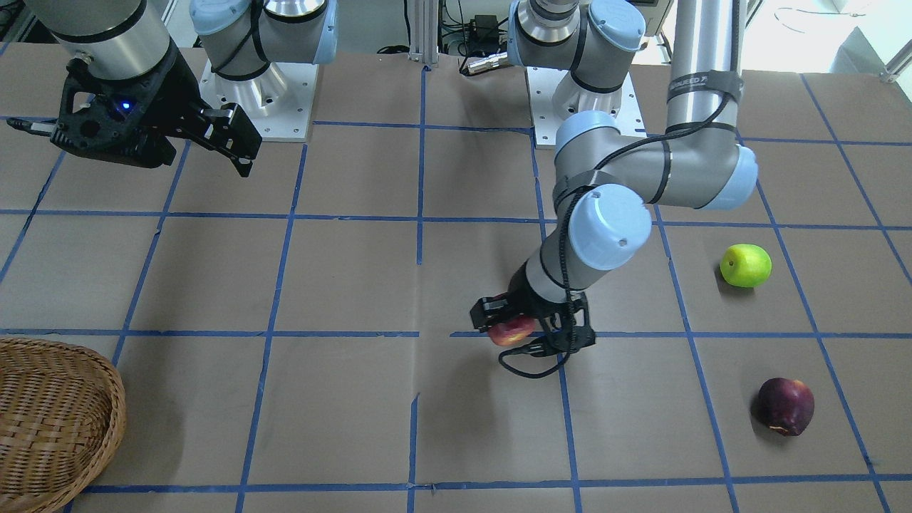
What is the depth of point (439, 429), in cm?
77.5
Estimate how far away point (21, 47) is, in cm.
114.3
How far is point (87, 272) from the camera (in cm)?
88.0
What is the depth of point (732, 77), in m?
0.537
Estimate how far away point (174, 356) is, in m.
0.814
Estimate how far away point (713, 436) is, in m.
0.795
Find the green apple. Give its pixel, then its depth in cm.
(744, 265), 86.9 cm
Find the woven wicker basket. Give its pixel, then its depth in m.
(63, 407), 0.747 m
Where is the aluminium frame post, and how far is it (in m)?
(424, 14), 1.088 m
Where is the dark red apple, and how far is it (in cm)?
(786, 405), 75.8 cm
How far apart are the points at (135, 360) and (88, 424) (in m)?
0.108
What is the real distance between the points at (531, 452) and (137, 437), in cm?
59.8
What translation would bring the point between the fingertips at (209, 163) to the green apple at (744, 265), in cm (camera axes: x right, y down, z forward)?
79.2, 12.2, 29.0
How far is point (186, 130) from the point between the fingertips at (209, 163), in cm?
9.2
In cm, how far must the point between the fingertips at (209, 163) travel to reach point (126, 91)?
16.6
